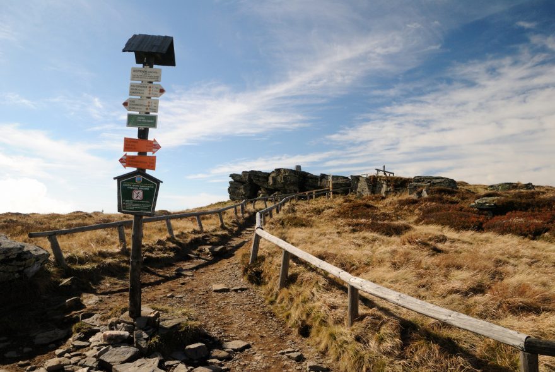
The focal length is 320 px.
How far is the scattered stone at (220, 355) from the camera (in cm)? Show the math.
Edges: (210, 353), (231, 356)
Real size ≈ 39.7 cm
Apparent size = sqrt((231 - 210)^2 + (356 - 353)^2) = 21 px
Distance from the camera = focal length * real size / apparent size = 320 * 39.7 / 21 = 605.0 cm
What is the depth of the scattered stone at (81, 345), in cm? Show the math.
Edges: (70, 344), (90, 344)
Real size ≈ 34.6 cm
Apparent size = 90 - 70 = 20 px
Distance from the camera = focal length * real size / apparent size = 320 * 34.6 / 20 = 553.6 cm
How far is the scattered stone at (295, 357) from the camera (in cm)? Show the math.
Edges: (286, 356), (303, 356)
Real size ≈ 32.1 cm
Apparent size = 303 - 286 = 17 px
Distance from the camera = focal length * real size / apparent size = 320 * 32.1 / 17 = 604.2 cm
